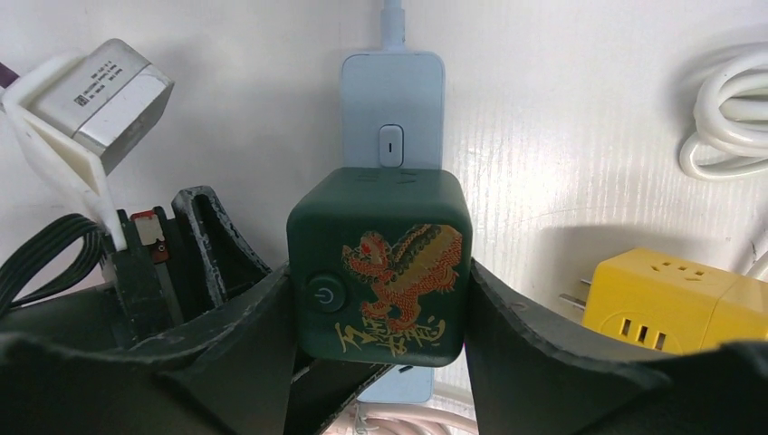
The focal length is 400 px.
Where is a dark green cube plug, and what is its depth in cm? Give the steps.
Location: (379, 224)
Opposite edges: (289, 263), (469, 269)
Size in the image = sqrt((469 - 289)**2 + (269 - 263)**2) = 180 px
True size ~ 5.2 cm
Distance from the camera = focal length * true size / size in the image = 400 * 5.2 / 180 = 11.6 cm
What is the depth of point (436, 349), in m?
0.120
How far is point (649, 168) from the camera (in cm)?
20.1
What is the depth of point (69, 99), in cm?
12.6
